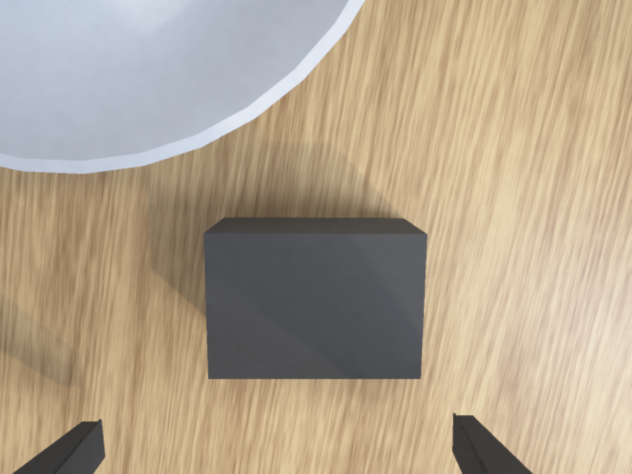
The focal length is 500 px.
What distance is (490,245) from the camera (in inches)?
6.44

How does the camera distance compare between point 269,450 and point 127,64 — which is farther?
point 269,450

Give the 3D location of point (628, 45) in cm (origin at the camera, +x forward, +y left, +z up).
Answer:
(15.4, -9.7, 5.9)

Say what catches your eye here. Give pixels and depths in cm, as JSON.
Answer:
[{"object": "block", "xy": [314, 298], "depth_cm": 13.2}]

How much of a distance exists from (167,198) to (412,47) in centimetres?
9.0

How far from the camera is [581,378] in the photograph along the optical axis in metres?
0.172

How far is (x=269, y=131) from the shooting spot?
15.6 cm

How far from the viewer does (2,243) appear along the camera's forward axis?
0.528ft

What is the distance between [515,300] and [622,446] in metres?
0.068

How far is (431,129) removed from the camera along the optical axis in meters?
0.157

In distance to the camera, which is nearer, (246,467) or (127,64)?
(127,64)

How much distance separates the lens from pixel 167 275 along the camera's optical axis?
0.164m

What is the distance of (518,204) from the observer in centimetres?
16.2

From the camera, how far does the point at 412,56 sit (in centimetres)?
15.3

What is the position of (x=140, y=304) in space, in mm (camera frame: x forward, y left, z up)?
(165, 58, -22)

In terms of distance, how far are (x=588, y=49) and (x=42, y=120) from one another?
160 millimetres

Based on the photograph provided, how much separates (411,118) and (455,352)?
0.080m
